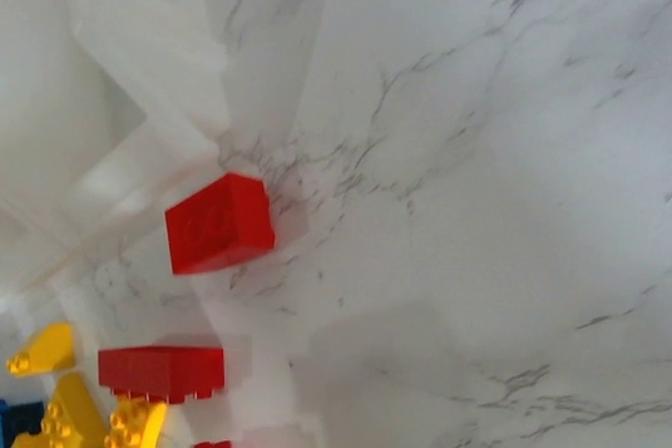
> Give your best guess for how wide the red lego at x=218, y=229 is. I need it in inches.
Roughly 1.4 inches.
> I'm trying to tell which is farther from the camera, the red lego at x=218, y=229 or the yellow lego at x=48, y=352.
That would be the yellow lego.
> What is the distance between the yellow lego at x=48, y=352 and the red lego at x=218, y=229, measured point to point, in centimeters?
roughly 19.1 centimeters
